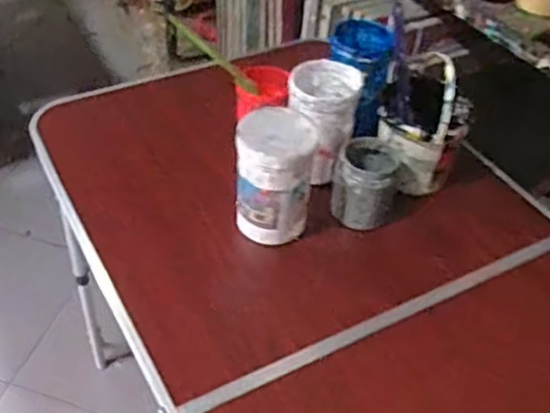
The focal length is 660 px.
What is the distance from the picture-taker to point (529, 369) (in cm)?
74.8

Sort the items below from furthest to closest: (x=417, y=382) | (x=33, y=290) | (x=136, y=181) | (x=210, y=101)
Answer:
(x=33, y=290) > (x=210, y=101) > (x=136, y=181) > (x=417, y=382)

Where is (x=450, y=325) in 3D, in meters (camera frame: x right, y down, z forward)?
(0.202, 0.137, 0.765)

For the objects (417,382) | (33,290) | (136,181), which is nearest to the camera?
(417,382)

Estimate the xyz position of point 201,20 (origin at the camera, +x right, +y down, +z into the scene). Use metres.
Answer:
(-0.256, -0.645, 2.274)

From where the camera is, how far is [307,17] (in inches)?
62.76

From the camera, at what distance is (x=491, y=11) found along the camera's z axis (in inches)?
47.54

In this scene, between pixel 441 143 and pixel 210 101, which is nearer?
pixel 441 143

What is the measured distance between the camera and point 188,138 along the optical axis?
3.366 feet

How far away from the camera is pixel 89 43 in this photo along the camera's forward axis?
99.16 inches

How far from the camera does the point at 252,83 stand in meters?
0.970

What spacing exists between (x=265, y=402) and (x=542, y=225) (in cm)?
46.2

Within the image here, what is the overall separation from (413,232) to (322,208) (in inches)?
5.05

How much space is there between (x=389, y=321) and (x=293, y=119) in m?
0.263

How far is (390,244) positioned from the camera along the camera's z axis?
89.7 cm

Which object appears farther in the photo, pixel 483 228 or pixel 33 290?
pixel 33 290

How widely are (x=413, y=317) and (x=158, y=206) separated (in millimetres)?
385

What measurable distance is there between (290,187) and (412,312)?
20.2 centimetres

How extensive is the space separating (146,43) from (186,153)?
135.5 centimetres

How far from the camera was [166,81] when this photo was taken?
1094mm

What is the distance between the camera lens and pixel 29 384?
139.9 cm

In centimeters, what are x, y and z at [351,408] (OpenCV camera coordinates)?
(8.2, 21.6, 70.6)

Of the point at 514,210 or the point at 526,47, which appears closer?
the point at 514,210
